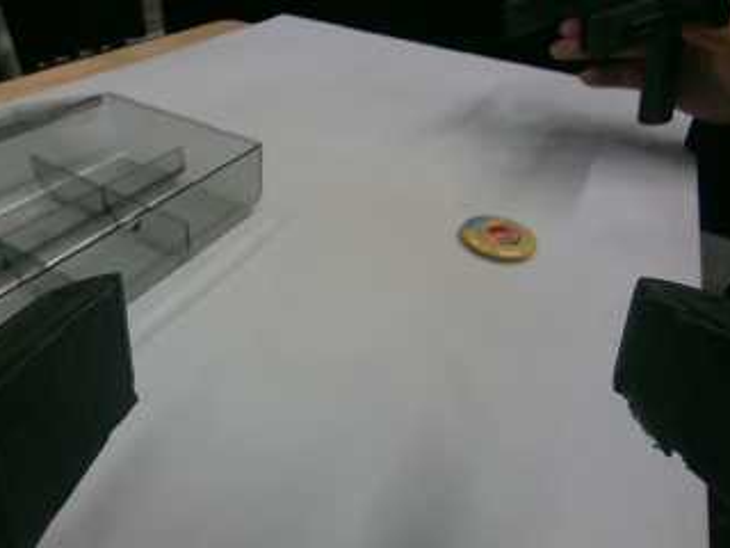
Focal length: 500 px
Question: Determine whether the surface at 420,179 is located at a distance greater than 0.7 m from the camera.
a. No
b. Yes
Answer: a.

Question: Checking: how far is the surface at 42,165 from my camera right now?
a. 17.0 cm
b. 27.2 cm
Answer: b.

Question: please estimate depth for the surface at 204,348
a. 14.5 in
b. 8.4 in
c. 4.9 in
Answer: b.

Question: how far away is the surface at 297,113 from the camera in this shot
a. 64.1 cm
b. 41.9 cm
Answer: b.

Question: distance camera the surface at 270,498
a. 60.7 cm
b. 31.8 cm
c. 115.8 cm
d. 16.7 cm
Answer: d.

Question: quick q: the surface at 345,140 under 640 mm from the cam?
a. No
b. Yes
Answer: b.

